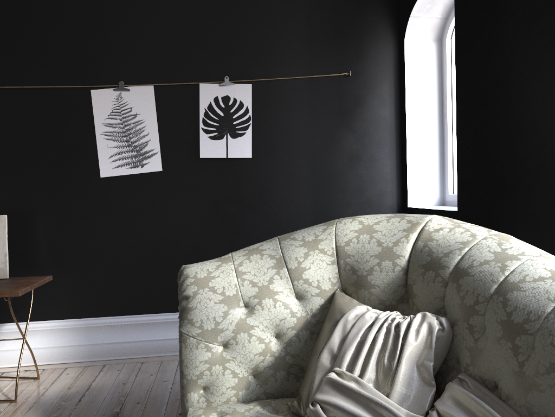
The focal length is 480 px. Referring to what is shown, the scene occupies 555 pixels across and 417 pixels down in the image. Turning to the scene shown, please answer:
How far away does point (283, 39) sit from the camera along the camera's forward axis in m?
3.76

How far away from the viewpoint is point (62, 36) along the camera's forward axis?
358cm

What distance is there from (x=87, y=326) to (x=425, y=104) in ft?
10.4

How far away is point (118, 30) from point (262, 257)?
249 cm

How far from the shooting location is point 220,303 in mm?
1951

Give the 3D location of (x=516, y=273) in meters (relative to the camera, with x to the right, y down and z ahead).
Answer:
(0.72, 0.17, 1.44)

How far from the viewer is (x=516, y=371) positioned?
4.11 feet

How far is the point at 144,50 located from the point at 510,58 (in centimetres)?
255

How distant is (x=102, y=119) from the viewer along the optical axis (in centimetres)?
364

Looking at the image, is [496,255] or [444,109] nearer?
[496,255]

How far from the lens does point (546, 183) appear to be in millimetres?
2177

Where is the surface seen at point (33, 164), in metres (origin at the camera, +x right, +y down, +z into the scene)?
(-1.83, -0.40, 3.61)

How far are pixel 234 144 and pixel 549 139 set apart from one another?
2.24 m

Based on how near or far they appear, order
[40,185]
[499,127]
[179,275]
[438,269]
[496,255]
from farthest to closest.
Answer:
[40,185], [499,127], [179,275], [438,269], [496,255]

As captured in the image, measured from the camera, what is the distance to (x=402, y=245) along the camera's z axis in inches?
72.6

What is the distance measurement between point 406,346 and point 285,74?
2.75 metres

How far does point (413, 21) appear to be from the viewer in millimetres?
3676

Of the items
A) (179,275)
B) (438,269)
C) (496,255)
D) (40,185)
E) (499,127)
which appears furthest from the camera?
(40,185)

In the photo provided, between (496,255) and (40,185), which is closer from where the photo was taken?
(496,255)

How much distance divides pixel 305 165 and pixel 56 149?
1.90 metres

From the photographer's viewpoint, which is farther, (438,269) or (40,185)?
(40,185)

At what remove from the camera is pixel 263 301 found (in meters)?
1.96

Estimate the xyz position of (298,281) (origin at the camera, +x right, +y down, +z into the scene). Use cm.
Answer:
(9, 26, 197)
